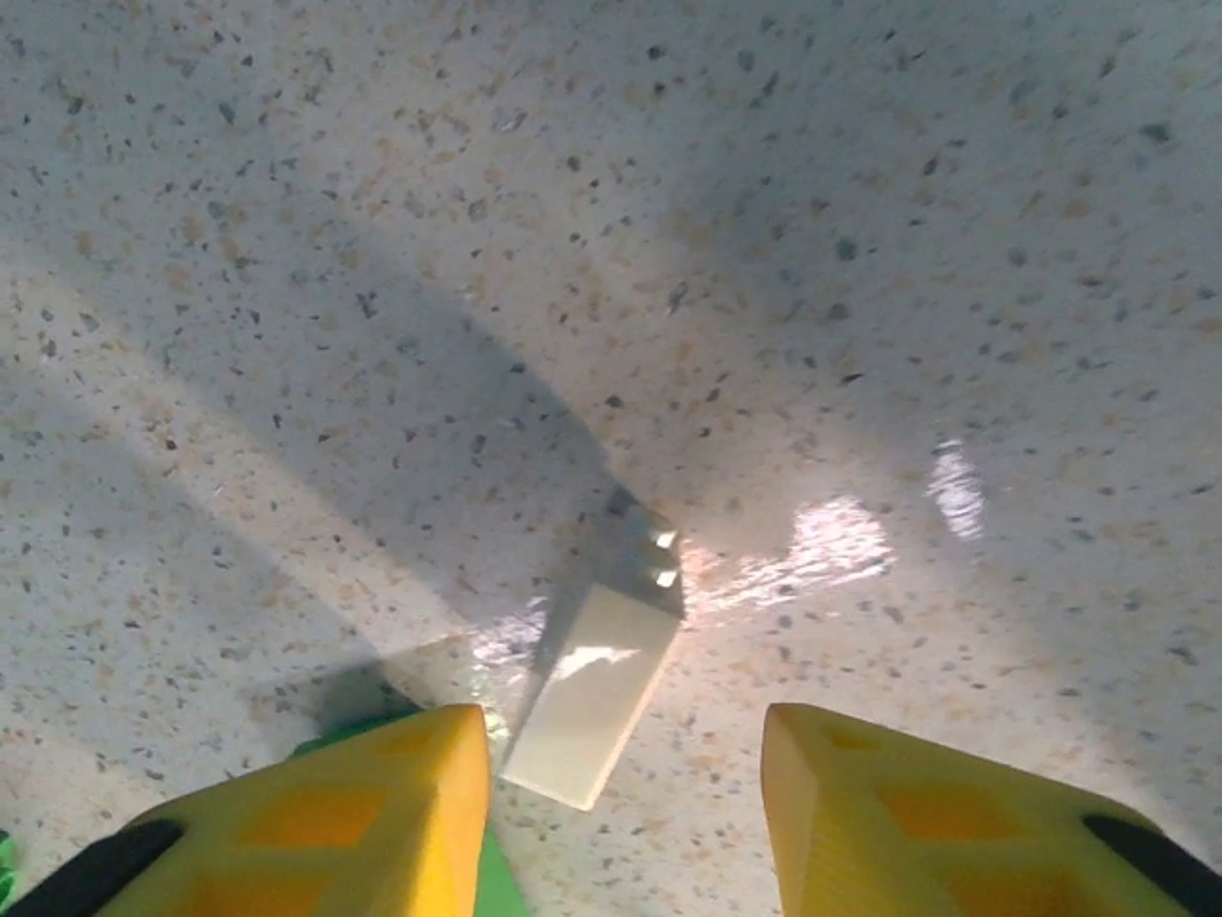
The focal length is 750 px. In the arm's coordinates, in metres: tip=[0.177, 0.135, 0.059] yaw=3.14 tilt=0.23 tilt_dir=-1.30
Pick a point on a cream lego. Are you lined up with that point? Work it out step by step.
Cream lego: at (594, 711)
Spot straight below the gripper: (632, 661)
Offset right in the image ≈ -0.007 m
Offset up in the image ≈ -0.009 m
Image right, in the arm's axes = (cos(yaw), sin(yaw)) = (cos(3.14), sin(3.14)) = (-1.000, 0.002)
Image up, in the arm's axes = (-sin(yaw), cos(yaw)) = (-0.002, -1.000)
Move = offset right × image right + offset up × image up = -0.007 × (-1.000, 0.002) + (-0.009) × (-0.002, -1.000) = (0.007, 0.009) m
Goal = tip + move = (0.177, 0.135) + (0.007, 0.009) = (0.184, 0.144) m
Distance to move = √(0.007² + 0.009²) = 0.011 m
Lined up (within 0.02 m)? 0.011 < 0.02, so yes
